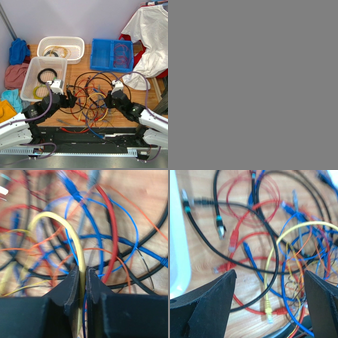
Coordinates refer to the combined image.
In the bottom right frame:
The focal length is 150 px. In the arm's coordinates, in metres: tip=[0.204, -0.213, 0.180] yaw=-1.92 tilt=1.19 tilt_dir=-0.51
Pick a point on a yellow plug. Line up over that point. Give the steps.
Yellow plug: pixel (267, 307)
Going straight down, the gripper lands at: (237, 286)
Offset right in the picture ≈ 0.064 m
Offset up in the picture ≈ -0.038 m
Picture right, in the arm's axes = (cos(yaw), sin(yaw)) = (cos(-1.92), sin(-1.92)) = (-0.342, -0.940)
Picture up, in the arm's axes = (-sin(yaw), cos(yaw)) = (0.940, -0.342)
Move = offset right × picture right + offset up × picture up = 0.064 × (-0.342, -0.940) + (-0.038) × (0.940, -0.342) = (-0.058, -0.047) m
New position = tip + move = (0.204, -0.213) + (-0.058, -0.047) = (0.146, -0.260) m
Length of the move = √((-0.058)² + (-0.047)²) = 0.075 m
Lined up already (within 0.02 m)? 0.075 ≥ 0.02, so no
